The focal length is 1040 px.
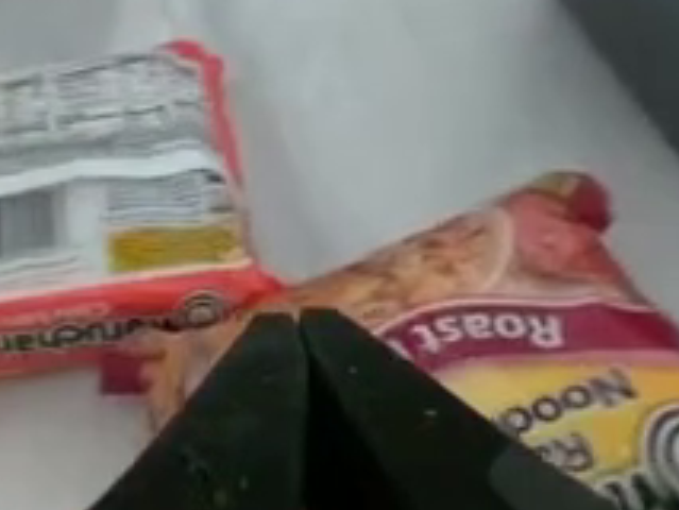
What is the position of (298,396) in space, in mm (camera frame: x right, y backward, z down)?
(-4, -84, 11)

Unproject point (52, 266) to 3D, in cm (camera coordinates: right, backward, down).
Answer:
(-7.6, -26.3, 0.3)

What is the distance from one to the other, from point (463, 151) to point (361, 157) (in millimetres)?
32

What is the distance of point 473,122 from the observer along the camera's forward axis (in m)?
0.336

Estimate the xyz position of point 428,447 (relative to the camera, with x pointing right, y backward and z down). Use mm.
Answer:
(6, -76, 13)

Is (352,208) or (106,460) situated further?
(352,208)

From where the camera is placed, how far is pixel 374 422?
0.080m

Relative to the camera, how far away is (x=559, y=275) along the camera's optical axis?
0.837ft

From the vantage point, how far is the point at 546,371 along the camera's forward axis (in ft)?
0.775

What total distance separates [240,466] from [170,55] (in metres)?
0.266

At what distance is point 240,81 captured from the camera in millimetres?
348

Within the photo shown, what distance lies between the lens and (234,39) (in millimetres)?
360

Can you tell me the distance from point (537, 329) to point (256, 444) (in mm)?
177

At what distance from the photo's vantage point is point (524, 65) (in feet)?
1.152

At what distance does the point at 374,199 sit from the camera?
31.7cm

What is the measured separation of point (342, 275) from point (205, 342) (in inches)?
1.51

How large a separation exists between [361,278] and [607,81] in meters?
0.135

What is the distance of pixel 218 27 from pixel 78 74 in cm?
7.1

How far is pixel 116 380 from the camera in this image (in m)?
0.272
